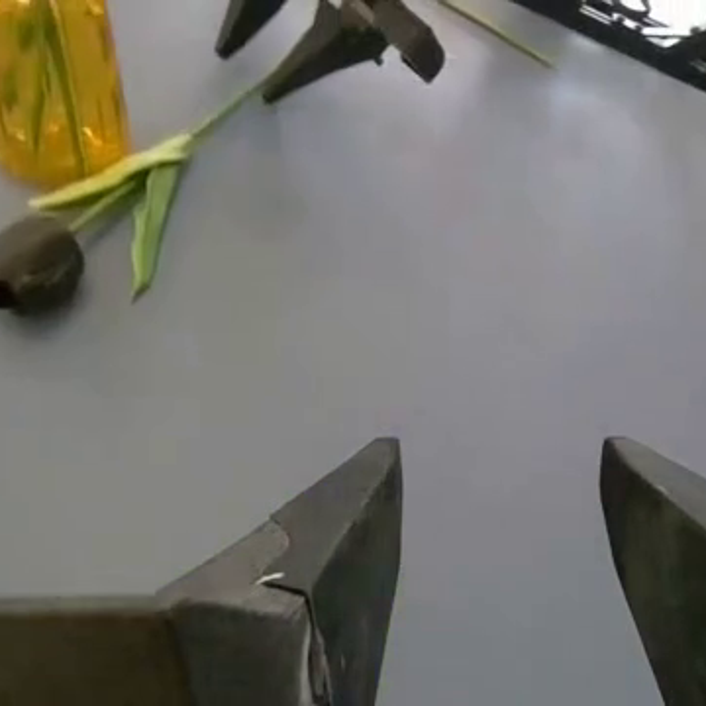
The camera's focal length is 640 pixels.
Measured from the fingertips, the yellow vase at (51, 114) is 29.1cm away.
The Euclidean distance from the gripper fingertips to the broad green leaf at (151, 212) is 27.9cm.
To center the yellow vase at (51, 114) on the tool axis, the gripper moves 19.0cm left and 6.2cm up.
